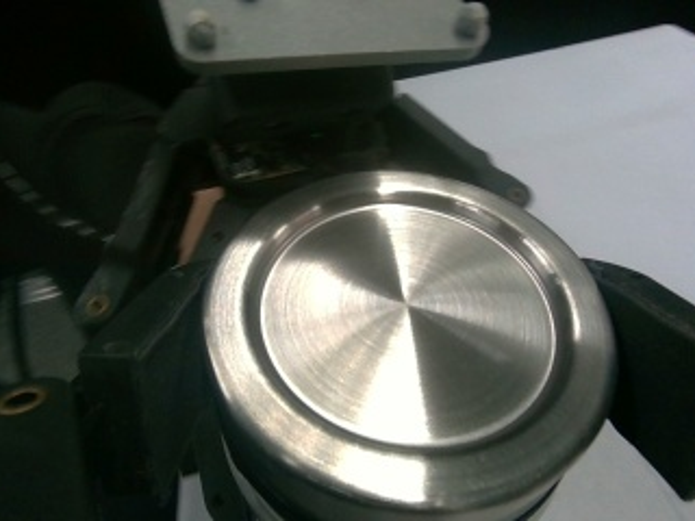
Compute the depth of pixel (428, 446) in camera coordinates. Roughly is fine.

Somewhere near 6 cm.

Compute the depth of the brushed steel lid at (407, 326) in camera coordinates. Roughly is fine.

Somewhere near 7 cm.

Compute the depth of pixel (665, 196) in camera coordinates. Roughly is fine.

Somewhere near 31 cm.

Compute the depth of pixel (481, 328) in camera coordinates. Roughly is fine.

Somewhere near 7 cm.

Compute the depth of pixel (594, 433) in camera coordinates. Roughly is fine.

Somewhere near 6 cm.

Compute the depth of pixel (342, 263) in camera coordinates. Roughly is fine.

Somewhere near 8 cm.

